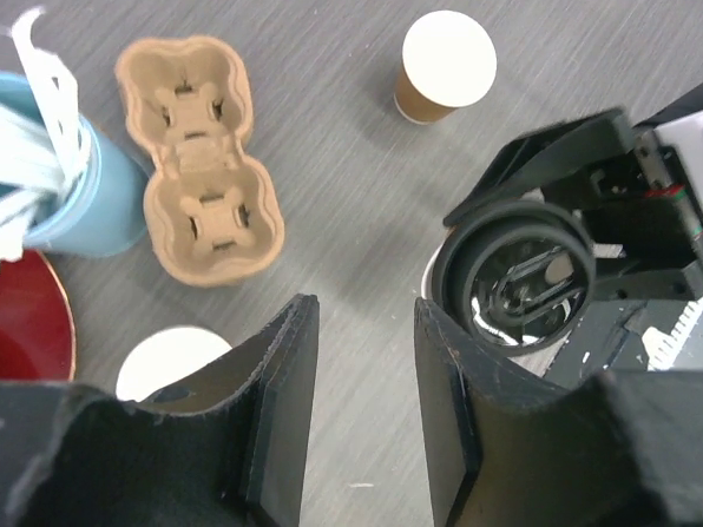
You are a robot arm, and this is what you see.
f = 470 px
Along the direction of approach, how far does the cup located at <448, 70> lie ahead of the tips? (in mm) Approximately 302 millimetres.
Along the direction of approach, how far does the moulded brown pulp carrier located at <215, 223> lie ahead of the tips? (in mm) Approximately 205 millimetres.
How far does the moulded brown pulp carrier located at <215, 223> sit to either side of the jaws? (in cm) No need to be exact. 14 centimetres left.
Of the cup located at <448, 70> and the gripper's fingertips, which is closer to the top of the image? The cup located at <448, 70>.
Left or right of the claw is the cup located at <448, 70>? Right.
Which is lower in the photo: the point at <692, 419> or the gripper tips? The point at <692, 419>.
